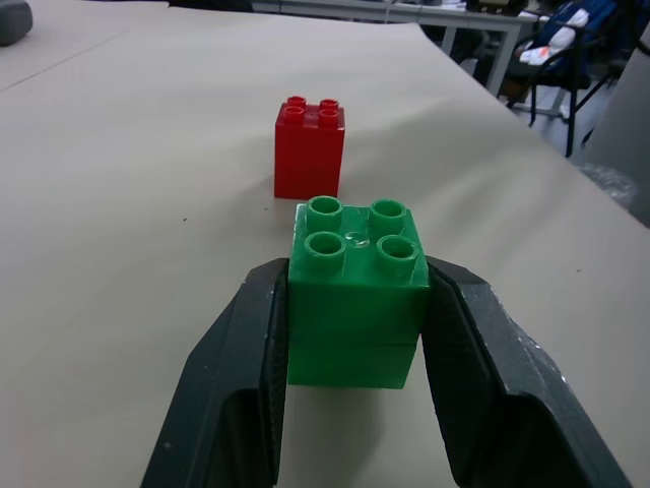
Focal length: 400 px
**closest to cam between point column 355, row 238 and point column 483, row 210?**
point column 355, row 238

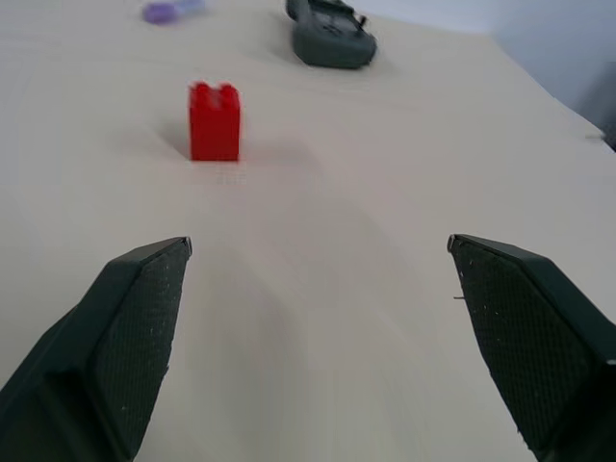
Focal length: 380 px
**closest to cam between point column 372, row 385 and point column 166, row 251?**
point column 166, row 251

